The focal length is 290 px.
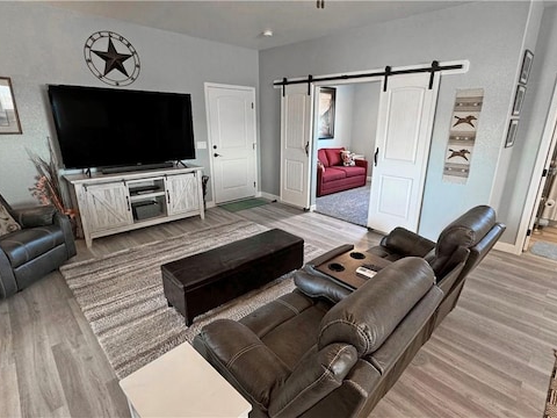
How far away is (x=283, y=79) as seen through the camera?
488cm

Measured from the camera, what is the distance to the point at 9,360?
6.54ft

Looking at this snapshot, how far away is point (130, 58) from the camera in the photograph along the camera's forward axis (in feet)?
13.2

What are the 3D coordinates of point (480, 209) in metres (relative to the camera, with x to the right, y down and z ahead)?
(1.33, 0.00, 1.84)

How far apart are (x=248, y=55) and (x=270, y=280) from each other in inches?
165

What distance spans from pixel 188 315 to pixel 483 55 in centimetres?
370

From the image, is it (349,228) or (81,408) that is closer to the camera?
(81,408)

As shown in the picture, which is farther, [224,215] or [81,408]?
[224,215]

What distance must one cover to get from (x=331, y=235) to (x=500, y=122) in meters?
2.30

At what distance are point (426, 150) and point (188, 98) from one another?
11.0 ft

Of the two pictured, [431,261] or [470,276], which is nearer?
[431,261]

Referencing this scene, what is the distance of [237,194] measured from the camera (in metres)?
5.60

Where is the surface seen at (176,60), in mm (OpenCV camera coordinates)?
(-1490, -2194, 4397)

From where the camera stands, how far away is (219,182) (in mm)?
5292

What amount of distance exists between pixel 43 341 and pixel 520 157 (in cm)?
482

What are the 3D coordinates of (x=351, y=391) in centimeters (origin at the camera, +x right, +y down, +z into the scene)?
(23, 56, 88)

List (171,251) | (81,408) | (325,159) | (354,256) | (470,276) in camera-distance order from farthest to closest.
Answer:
(325,159) > (171,251) > (470,276) > (354,256) > (81,408)

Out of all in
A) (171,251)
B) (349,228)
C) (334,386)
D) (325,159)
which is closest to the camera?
(334,386)

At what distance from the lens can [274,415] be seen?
1033mm

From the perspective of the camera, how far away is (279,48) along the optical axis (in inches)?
192

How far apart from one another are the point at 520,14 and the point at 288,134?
325 centimetres

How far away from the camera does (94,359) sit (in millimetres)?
1987

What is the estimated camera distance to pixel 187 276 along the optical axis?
2176 millimetres
